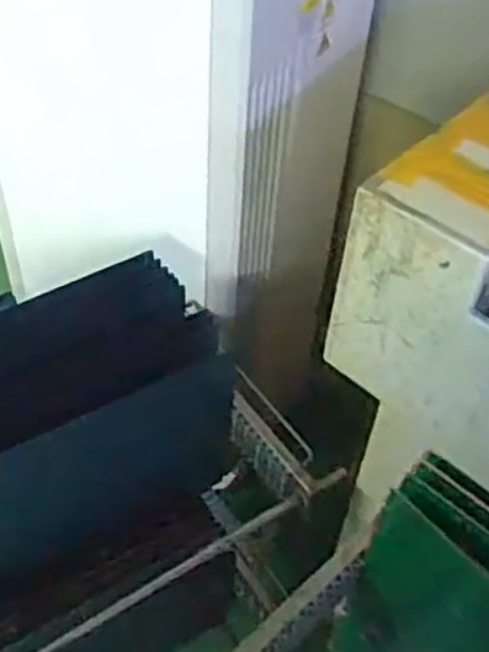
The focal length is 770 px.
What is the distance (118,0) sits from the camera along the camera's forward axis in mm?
1035

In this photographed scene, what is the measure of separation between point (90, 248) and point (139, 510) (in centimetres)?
48.2

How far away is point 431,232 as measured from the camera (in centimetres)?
72.8

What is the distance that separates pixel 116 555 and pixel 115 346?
0.325 m

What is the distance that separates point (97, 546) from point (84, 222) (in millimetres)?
558

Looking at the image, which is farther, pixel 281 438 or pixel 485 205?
pixel 281 438

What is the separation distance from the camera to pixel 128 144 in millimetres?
1199

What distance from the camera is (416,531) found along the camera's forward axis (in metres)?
0.731

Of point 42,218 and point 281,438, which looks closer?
point 281,438

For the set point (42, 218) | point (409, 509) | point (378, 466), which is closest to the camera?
point (409, 509)

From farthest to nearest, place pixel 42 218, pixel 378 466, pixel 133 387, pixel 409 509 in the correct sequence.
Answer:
pixel 42 218
pixel 133 387
pixel 378 466
pixel 409 509

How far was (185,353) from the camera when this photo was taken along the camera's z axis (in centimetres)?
113.8

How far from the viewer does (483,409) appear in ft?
2.685

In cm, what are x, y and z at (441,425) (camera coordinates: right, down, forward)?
(20.9, 10.7, 87.8)

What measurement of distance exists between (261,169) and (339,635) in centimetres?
64.2

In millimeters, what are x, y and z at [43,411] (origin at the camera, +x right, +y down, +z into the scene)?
(-321, 135, 1196)

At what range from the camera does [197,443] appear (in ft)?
3.816

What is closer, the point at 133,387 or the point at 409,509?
the point at 409,509

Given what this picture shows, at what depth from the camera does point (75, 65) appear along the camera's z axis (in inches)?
45.24

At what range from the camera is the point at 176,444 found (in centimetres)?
117.6

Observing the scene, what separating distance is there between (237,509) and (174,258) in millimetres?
411

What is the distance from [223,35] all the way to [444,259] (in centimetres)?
41.4

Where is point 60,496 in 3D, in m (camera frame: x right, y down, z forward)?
(-0.294, 0.270, 1.204)
